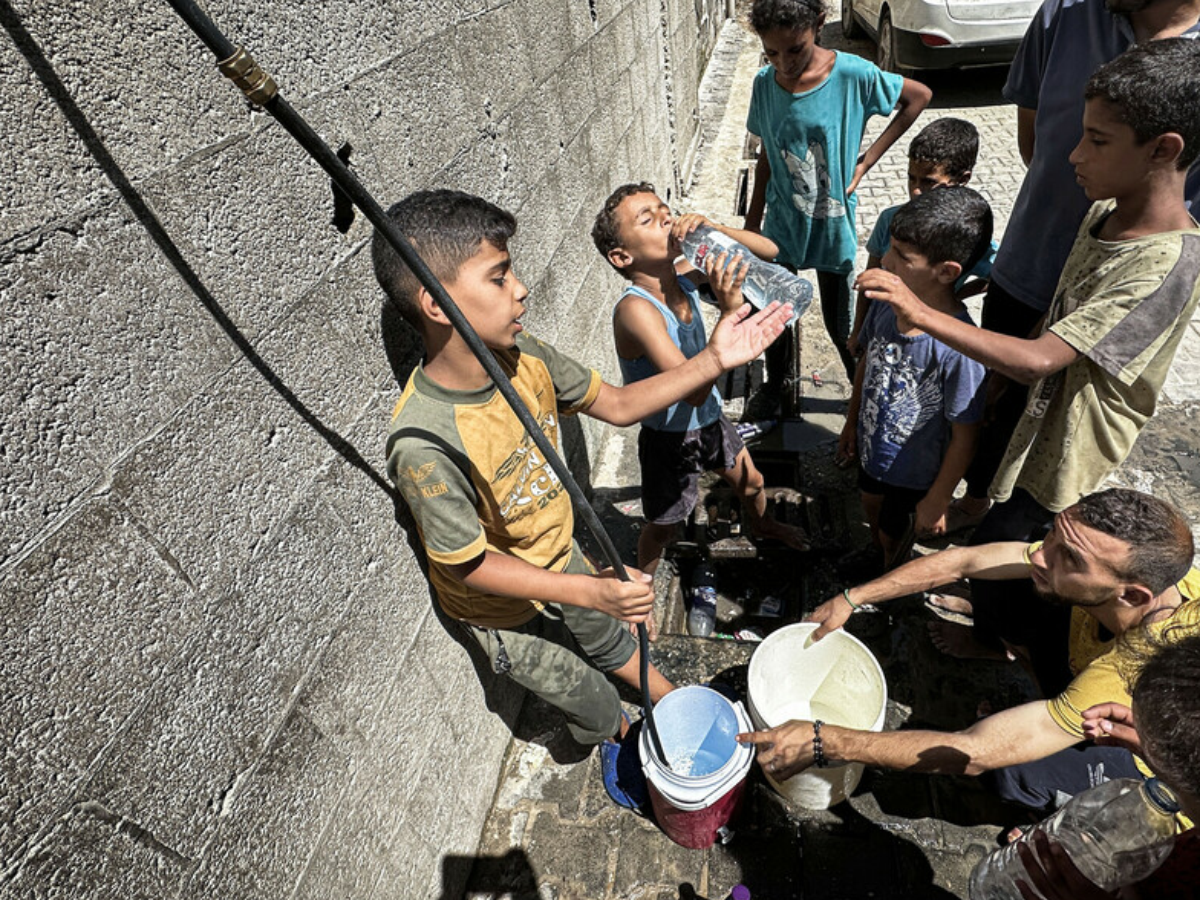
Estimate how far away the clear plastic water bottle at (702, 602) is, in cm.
308.2
